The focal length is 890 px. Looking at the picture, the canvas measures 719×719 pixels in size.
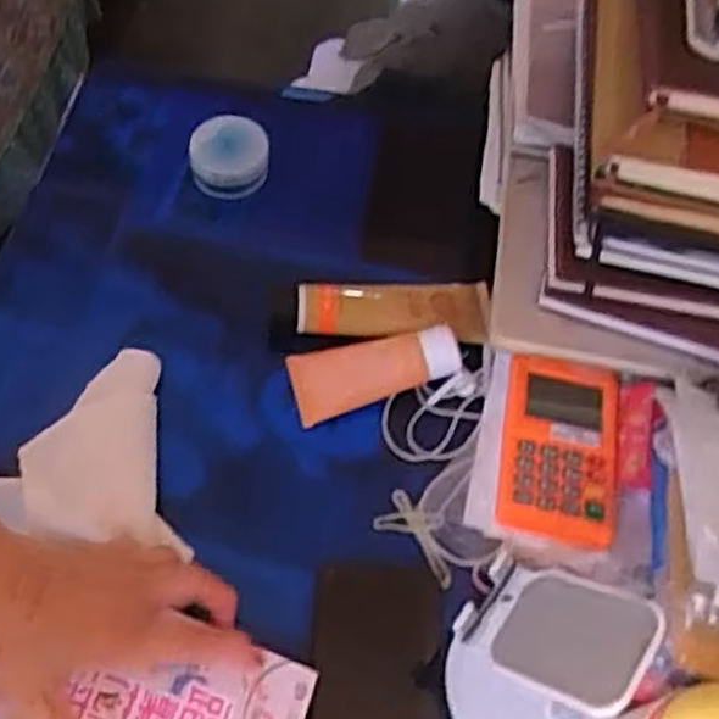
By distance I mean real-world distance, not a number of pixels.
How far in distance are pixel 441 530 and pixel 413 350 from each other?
12.2 cm

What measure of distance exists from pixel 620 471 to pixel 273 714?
264 mm

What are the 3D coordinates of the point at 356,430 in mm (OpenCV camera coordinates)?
(-6, 47, 639)

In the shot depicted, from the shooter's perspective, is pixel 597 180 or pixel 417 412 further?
pixel 417 412

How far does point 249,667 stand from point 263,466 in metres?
0.141

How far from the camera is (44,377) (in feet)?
2.068

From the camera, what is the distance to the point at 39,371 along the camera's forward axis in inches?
25.04

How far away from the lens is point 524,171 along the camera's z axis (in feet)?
2.165

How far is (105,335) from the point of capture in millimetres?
657

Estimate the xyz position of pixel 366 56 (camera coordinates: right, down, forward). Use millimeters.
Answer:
(7, -456, 1310)

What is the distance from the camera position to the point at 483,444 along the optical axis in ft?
2.106

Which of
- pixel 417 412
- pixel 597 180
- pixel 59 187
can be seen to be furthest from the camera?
pixel 59 187

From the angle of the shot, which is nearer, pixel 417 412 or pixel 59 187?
pixel 417 412

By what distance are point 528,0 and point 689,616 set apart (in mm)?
460

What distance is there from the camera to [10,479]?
0.576 meters

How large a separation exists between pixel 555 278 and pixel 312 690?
28.7 cm

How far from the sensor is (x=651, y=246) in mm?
538

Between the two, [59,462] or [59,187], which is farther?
[59,187]

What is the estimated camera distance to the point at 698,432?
1.808 feet

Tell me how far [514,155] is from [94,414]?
1.151ft

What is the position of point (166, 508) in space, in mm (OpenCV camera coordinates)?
(-132, 98, 602)

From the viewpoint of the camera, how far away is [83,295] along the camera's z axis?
0.678 meters

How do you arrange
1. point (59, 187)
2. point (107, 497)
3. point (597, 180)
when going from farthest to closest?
point (59, 187) > point (107, 497) > point (597, 180)
